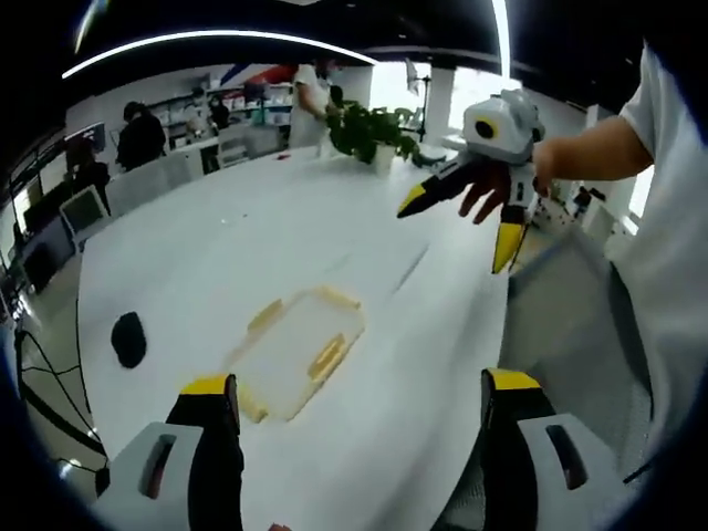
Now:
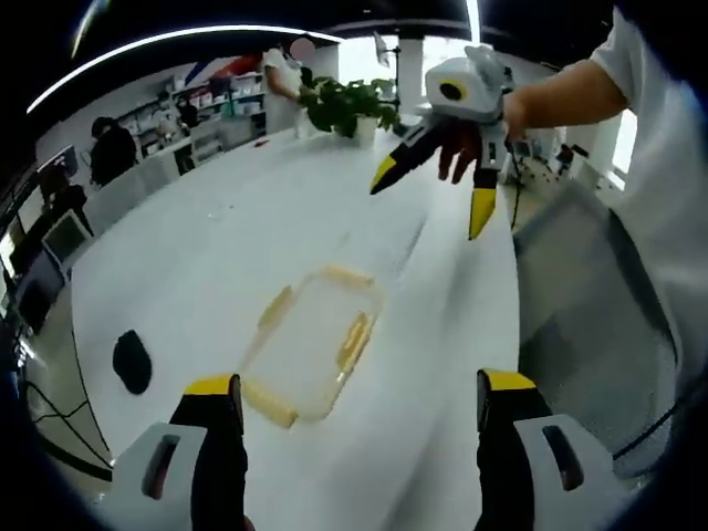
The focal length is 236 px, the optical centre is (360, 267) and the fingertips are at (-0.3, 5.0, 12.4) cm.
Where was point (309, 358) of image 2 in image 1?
[287, 366]
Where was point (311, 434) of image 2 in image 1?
[278, 432]
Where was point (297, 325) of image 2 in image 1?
[281, 335]
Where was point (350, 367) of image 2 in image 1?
[321, 380]
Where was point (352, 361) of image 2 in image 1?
[324, 375]
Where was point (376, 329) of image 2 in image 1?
[354, 349]
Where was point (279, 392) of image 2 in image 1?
[256, 391]
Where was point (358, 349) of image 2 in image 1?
[332, 365]
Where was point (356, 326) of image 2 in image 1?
[332, 345]
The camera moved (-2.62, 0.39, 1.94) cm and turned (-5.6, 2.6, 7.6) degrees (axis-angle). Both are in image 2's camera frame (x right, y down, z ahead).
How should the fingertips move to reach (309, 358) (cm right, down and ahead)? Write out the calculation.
Same point in image 1: (287, 366)
Lens distortion: too large to triangulate
Depth ≈ 23.0 cm
Right of the camera ≈ -5.3 cm
Down from the camera ≈ 9.6 cm
From the fingertips = (right, down, depth) - fingertips = (-5.3, 9.6, 23.0) - (-0.3, 5.0, 12.4) = (-5.0, 4.6, 10.6) cm
Is that point where the fingertips would close? no
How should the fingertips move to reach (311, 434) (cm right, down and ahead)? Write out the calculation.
Same point in image 1: (278, 432)
Lens distortion: too large to triangulate
Depth ≈ 17.2 cm
Right of the camera ≈ -4.4 cm
Down from the camera ≈ 15.3 cm
From the fingertips = (right, down, depth) - fingertips = (-4.4, 15.3, 17.2) - (-0.3, 5.0, 12.4) = (-4.1, 10.3, 4.8) cm
Is that point where the fingertips would close? no
